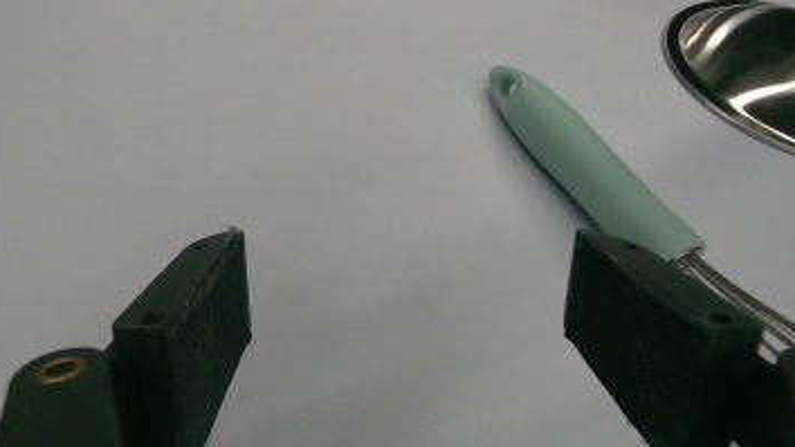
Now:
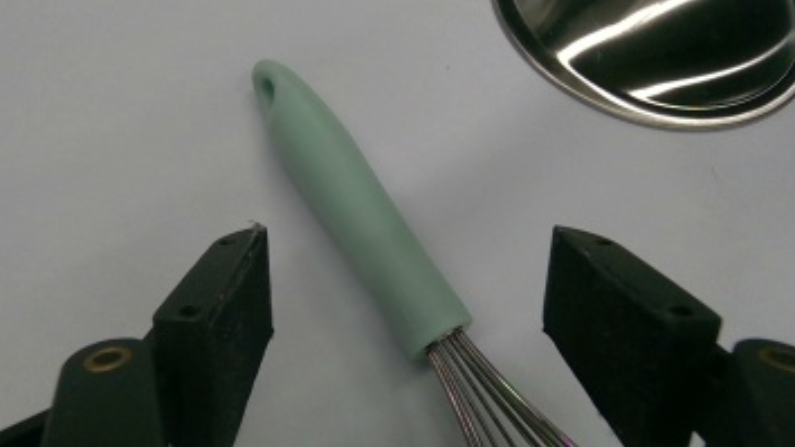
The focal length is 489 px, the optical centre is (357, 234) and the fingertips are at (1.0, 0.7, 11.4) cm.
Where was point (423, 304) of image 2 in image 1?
[661, 230]
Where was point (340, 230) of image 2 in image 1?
[578, 184]
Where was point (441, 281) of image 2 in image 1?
[672, 219]
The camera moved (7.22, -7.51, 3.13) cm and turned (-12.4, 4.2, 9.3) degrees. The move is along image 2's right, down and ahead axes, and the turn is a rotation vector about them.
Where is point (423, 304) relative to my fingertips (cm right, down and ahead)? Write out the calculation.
In image 1: (661, 230)
Lens distortion: small
Corrected for the turn = (661, 230) rotated by (12.4, -4.2, -9.3) degrees = (610, 78)
Disparity in y = 78 - 304 = -226 px
Pixels from centre = 78 - 234 = -156 px
Depth = (focal length * move down - pixels from centre * move ahead) / disparity = (489 * (-7.51) - (-156) * 3.13) / (-226) = (-3672.39 - (-488.28)) / (-226) = -3184.11 / (-226) = 14.1 cm
Right of the camera = (x - centre x) * depth / focal length = (423 - 357) * 14.1 / 489 = 1.9 cm
Down from the camera = (y - centre y) * depth / focal length = (304 - 234) * 14.1 / 489 = 2.0 cm
From the fingertips = (right, down, depth) - fingertips = (1.9, 2.0, 14.1) - (1.0, 0.7, 11.4) = (0.9, 1.3, 2.7) cm
Between the fingers? no
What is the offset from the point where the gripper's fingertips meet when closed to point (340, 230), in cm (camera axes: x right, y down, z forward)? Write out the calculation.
In image 1: (578, 184)
Lens distortion: small
Corrected for the turn = (578, 184) rotated by (12.4, -4.2, -9.3) degrees = (527, 43)
Disparity in x = 527 - 340 = 187 px
Pixels from centre = 527 - 357 = 170 px
Depth = (focal length * move right - pixels from centre * move ahead) / disparity = (489 * 7.22 - 170 * 3.13) / 187 = (3530.58 - 532.1) / 187 = 2998.48 / 187 = 16.0 cm
Right of the camera = (x - centre x) * depth / focal length = (340 - 357) * 16.0 / 489 = -0.6 cm
Down from the camera = (y - centre y) * depth / focal length = (230 - 234) * 16.0 / 489 = -0.1 cm
From the fingertips = (right, down, depth) - fingertips = (-0.6, -0.1, 16.0) - (1.0, 0.7, 11.4) = (-1.6, -0.8, 4.6) cm
Between the fingers? no
